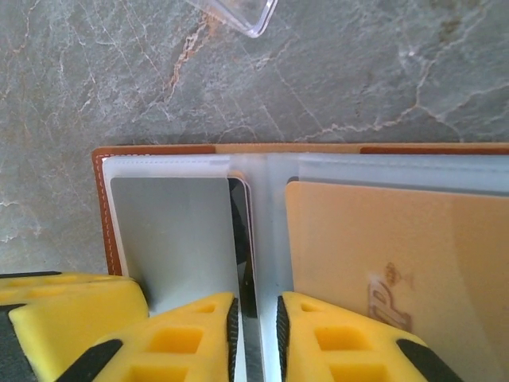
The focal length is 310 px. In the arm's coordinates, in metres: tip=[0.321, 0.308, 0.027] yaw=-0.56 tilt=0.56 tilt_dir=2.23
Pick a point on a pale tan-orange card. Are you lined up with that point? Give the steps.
Pale tan-orange card: at (416, 260)
Going straight down, the gripper lands at: (263, 300)
Gap right in the picture ≈ 0.040 m
Gap up in the picture ≈ 0.025 m
Picture right, in the arm's axes = (cos(yaw), sin(yaw)) = (cos(-0.56), sin(-0.56)) = (0.847, -0.531)
Picture up, in the arm's axes = (-sin(yaw), cos(yaw)) = (0.531, 0.847)
Move = gap right × picture right + gap up × picture up = 0.040 × (0.847, -0.531) + 0.025 × (0.531, 0.847) = (0.047, 0.000) m
Target = tip + move = (0.321, 0.308) + (0.047, 0.000) = (0.368, 0.308) m
Distance to move = √(0.047² + 0.000²) = 0.047 m
Lined up (within 0.02 m)? 0.047 ≥ 0.02, so no
